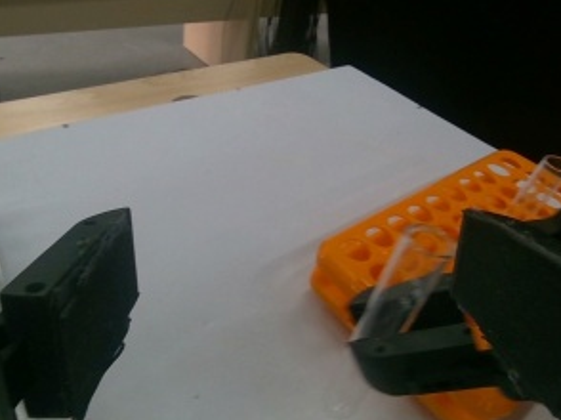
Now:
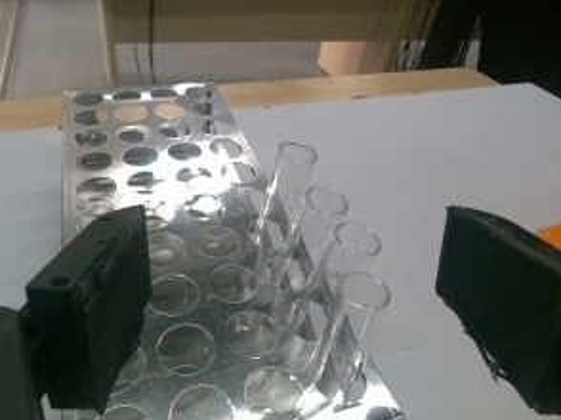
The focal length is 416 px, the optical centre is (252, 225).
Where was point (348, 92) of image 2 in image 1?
[171, 93]
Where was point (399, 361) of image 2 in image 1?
[185, 416]
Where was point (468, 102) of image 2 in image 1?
[289, 92]
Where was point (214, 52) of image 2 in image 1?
[69, 41]
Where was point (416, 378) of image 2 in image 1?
out of view
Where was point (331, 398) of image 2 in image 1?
out of view
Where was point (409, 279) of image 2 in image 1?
[206, 312]
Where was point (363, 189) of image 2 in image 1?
[167, 212]
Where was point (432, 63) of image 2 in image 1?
[287, 40]
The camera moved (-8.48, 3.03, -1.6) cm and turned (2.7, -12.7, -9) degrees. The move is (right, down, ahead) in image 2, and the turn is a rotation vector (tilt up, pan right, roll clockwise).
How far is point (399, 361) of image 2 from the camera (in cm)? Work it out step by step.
Match in image 1: (185, 416)
Lens distortion: small
Corrected for the turn = (185, 416) rotated by (-2.7, 12.7, 9) degrees = (246, 431)
Parallax in x = 246 - 399 = -153 px
Pixels from centre = 246 - 252 = -6 px
Depth = (focal length * move right - pixels from centre * move ahead) / parallax = (416 * (-8.48) - (-6) * (-1.6)) / (-153) = (-3527.68 - 9.6) / (-153) = -3537.28 / (-153) = 23.1 cm
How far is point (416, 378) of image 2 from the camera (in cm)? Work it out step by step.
Match in image 1: out of view, so can't triangulate
Depth ≈ 22.2 cm
